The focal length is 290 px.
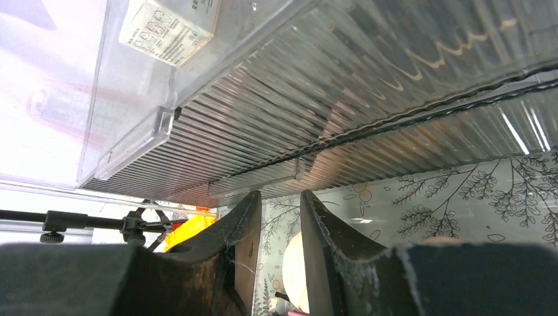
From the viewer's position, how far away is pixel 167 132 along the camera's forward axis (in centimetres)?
8.1

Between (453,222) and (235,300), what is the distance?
5.63 inches

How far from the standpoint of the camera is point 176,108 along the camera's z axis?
82mm

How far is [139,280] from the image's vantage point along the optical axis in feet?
0.107

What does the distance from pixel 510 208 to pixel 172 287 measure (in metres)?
0.170

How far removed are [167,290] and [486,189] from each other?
0.568 ft

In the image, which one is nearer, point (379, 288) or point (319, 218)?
point (379, 288)

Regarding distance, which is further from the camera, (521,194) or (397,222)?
(397,222)

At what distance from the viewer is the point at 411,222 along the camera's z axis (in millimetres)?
180

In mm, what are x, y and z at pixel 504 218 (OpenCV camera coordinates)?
(116, 30, 147)

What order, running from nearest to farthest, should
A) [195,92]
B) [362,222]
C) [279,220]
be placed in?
1. [195,92]
2. [362,222]
3. [279,220]

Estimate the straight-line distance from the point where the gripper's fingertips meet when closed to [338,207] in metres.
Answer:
0.089

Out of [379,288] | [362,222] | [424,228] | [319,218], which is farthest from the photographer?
[362,222]

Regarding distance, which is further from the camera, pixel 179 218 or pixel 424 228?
pixel 179 218

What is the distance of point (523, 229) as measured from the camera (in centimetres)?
14.0

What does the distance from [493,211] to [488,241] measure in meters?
0.016

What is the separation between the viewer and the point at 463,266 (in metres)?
0.032

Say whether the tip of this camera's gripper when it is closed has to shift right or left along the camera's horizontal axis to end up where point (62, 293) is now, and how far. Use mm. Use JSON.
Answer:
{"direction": "left", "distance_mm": 23}

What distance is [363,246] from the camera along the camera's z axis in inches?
2.94

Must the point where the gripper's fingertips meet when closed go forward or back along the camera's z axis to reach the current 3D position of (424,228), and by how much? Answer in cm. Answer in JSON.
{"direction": "forward", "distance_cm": 2.4}

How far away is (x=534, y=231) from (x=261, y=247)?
8.08 inches

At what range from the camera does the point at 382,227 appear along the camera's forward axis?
0.193 m

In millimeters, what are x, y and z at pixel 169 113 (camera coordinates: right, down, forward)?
(-32, -14, 81)

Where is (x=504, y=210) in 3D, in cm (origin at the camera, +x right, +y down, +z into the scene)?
(11.7, 2.6, 14.7)

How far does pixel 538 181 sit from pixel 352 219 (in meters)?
0.109

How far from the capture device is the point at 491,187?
0.504ft

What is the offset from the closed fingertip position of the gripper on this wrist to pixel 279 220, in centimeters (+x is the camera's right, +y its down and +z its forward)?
(-0.1, 3.7, 11.7)
